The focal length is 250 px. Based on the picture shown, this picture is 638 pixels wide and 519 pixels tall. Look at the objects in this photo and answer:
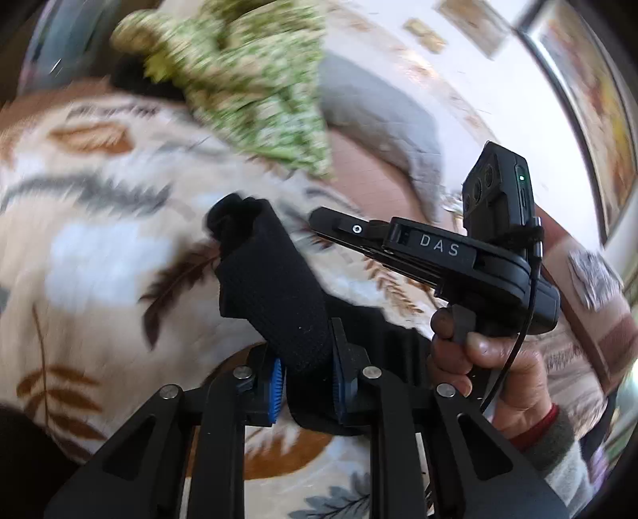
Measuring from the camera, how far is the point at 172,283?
18.0 cm

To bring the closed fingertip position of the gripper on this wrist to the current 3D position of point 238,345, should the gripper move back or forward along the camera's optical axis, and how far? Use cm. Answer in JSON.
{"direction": "forward", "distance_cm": 5.5}

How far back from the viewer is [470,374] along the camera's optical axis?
11.8 cm

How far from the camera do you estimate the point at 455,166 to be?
34.04 inches

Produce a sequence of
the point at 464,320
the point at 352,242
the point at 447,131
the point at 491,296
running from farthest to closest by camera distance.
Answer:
the point at 447,131, the point at 352,242, the point at 464,320, the point at 491,296

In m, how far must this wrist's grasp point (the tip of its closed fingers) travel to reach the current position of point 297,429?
0.10

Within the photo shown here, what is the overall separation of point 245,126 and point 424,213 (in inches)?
22.76

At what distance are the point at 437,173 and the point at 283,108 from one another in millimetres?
462

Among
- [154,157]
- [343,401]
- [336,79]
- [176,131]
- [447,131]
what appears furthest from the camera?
[447,131]

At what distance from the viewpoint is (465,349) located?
11.7 centimetres

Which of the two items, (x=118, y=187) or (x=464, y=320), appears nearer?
(x=464, y=320)

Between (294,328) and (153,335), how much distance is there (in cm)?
11.8

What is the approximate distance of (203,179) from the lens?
0.815ft

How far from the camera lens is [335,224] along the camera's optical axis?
0.523 feet

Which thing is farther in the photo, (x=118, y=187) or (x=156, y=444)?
(x=118, y=187)

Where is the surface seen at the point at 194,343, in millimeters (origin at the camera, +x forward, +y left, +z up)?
(162, 83, -61)

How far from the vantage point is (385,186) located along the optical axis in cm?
67.8

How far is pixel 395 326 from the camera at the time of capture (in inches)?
10.76

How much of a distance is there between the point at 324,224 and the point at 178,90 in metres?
0.55

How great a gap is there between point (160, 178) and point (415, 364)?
356 millimetres

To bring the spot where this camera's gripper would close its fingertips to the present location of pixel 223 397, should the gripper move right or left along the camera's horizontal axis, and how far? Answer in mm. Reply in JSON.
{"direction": "left", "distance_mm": 26}

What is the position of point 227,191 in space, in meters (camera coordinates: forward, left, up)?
(0.286, 0.097, 0.086)

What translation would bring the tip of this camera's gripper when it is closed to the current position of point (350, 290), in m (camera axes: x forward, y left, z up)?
(0.218, -0.063, -0.008)

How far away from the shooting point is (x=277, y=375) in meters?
0.09

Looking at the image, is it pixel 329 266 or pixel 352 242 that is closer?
pixel 352 242

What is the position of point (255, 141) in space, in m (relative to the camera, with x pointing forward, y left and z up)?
(0.441, 0.102, 0.237)

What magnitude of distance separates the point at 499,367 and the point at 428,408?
0.09m
